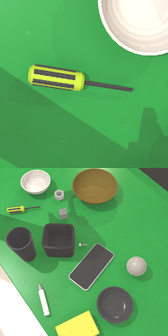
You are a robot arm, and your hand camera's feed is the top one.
Distance from camera: which is greater, the screwdriver seen at x=63, y=78 or the point at x=128, y=166? The point at x=128, y=166
How far does the camera sit from the point at x=133, y=161? 0.39 m
Camera-to-point at x=84, y=32 range? 0.34 m
Estimate how far the screwdriver seen at x=63, y=78 lies from the point at x=128, y=166 in the physical scene. 0.15 m
Guess how far the point at x=109, y=167 is from the lens. 0.39 m
I'd like the distance from the camera to the point at x=5, y=96. 0.35 m
What is the distance between the camera and the point at x=132, y=145? 0.38 m
What is the distance between the point at x=109, y=167 and the point at x=133, y=161, measured point to point? 0.03 m
